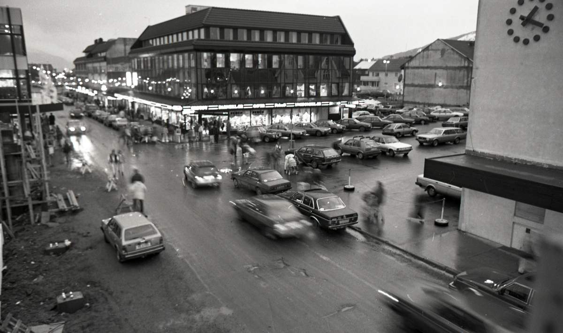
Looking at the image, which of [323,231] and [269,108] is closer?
[323,231]

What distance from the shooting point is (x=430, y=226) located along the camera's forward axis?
53.6ft

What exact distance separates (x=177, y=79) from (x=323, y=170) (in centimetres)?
2807

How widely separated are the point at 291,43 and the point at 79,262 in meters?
41.5

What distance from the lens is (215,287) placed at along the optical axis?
38.2 ft

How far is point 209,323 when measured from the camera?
9844 millimetres

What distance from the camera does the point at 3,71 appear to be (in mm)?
31703

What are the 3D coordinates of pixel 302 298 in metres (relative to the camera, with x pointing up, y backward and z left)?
(-3.45, -10.97, -0.55)

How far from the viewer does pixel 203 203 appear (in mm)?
19797

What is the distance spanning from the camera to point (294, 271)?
41.3ft

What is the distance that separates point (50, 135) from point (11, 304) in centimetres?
2966

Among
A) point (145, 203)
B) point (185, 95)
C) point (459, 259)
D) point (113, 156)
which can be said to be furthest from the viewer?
point (185, 95)

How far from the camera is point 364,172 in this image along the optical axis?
2594 cm

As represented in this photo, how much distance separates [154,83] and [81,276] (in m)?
47.8

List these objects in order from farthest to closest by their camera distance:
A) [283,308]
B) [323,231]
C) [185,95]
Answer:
[185,95] > [323,231] > [283,308]

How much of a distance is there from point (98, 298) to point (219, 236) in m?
5.13

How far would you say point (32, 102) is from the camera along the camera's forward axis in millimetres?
33406

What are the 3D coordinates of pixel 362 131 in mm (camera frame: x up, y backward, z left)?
(3794, -45562, -8785)

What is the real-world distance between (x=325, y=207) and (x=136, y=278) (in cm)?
736

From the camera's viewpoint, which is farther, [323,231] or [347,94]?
[347,94]

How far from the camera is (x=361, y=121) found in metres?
47.8

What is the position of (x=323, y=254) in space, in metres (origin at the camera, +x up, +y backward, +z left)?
(-2.92, -13.91, -1.39)

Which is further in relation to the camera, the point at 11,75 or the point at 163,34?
the point at 163,34
